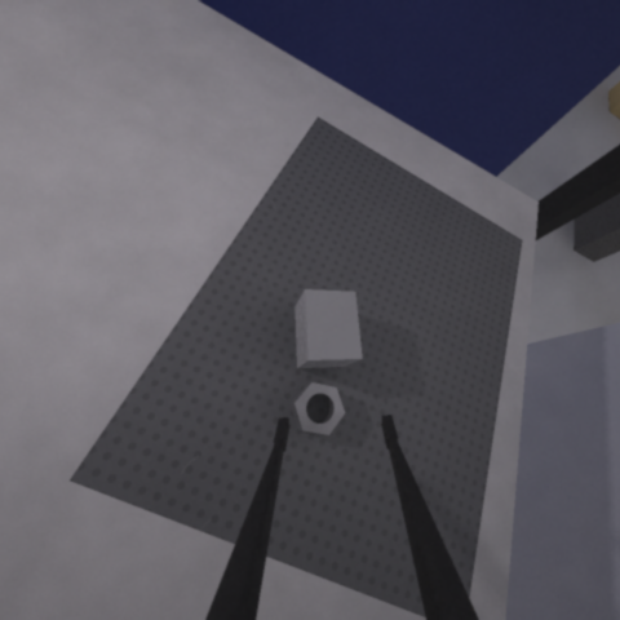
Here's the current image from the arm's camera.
Is the point at <350, 191> leftwards compared to the claw? Write 1 for yes and 0 for no.

0

Is the point at <266, 291> leftwards compared to the claw? Write 1 for yes and 0 for no.

1

Is the point at <168, 60> leftwards compared to the claw? Write 1 for yes and 0 for no.

1

How far off is the block from the hand's fingertips? Roughly is fine.

Around 64 millimetres.

Along the approach direction, how far must the gripper still advance to reach the nut? Roughly is fine.

Around 48 millimetres.

Is the closest approach of the TCP's axis to the nut within 22 millimetres? Write 1 for yes and 0 for no.

0

Distance from the jaw tips to the point at <350, 191> along the approach axis? Roughly is fine.

Around 192 millimetres.

